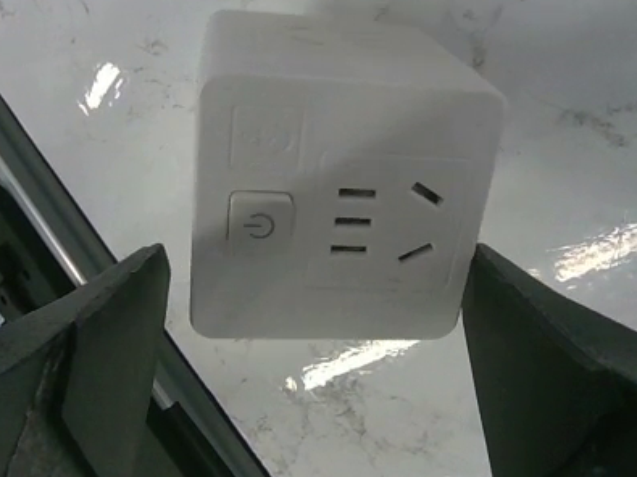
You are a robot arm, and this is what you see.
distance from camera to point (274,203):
123 millimeters
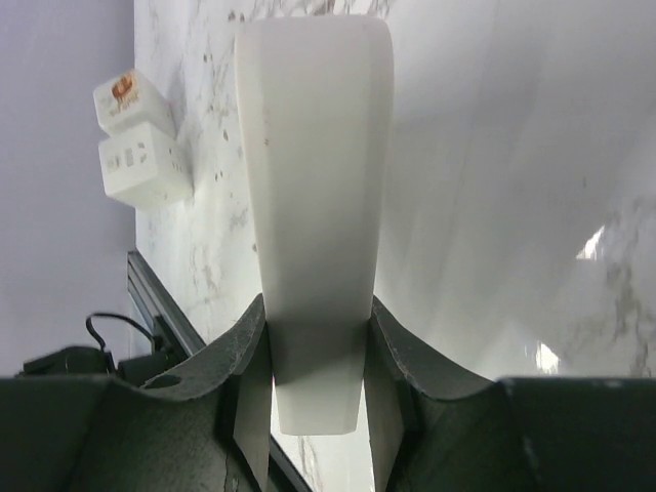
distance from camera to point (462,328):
165 millimeters
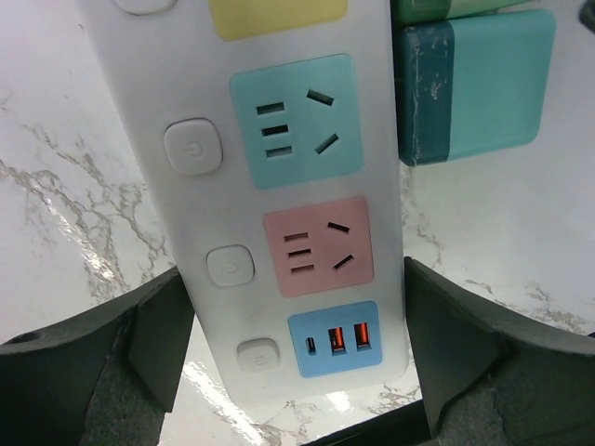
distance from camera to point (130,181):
138 millimeters
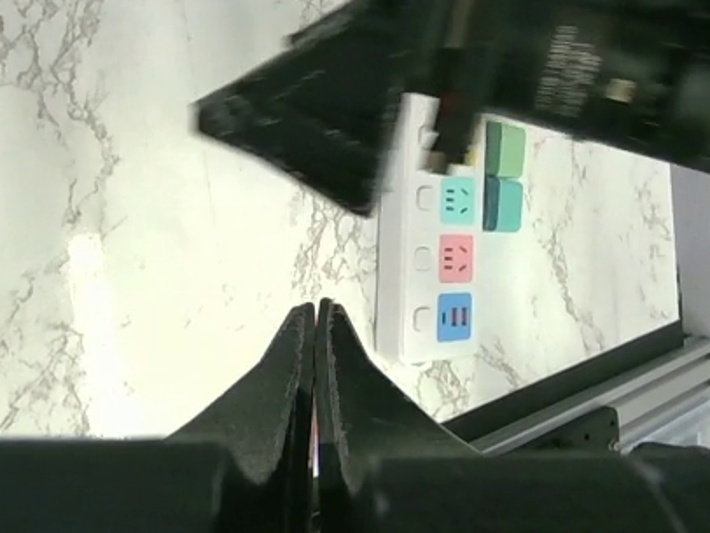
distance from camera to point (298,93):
231 millimeters
